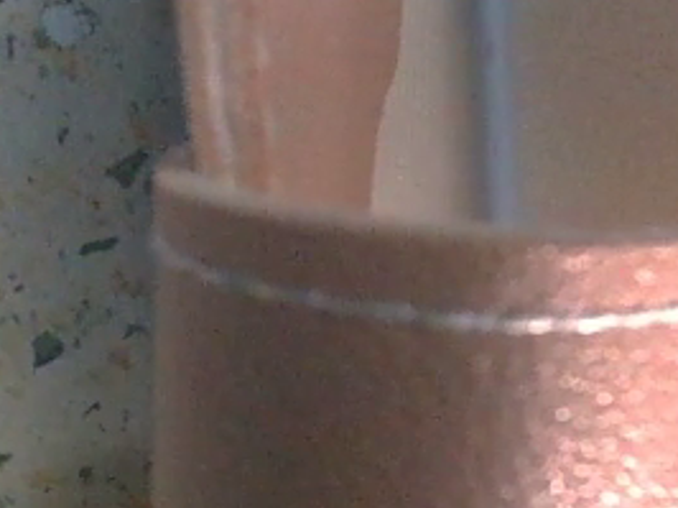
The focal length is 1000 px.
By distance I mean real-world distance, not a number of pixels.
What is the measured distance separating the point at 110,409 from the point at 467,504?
0.186 ft

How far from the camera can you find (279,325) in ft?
0.133

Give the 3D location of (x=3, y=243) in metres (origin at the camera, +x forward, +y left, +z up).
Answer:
(0.084, 0.029, 0.001)

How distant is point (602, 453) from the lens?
1.62 inches

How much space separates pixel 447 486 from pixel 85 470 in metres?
0.057

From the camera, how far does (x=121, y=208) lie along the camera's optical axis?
0.090 meters

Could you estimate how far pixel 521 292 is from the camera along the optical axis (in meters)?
0.038

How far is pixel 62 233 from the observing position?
8.7 centimetres

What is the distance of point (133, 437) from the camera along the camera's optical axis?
9.2 cm

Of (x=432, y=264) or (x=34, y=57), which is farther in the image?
(x=34, y=57)

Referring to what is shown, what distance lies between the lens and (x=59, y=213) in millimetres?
87

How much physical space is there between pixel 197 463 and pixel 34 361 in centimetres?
4.6

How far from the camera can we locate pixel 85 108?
8.8cm

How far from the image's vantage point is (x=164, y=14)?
0.092 m

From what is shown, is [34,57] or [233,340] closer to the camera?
[233,340]

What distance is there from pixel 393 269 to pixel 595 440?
11 millimetres

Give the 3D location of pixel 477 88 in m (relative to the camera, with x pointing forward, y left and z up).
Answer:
(0.088, -0.012, 0.014)

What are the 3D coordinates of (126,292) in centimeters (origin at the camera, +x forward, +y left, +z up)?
(9.1, 2.0, -0.4)
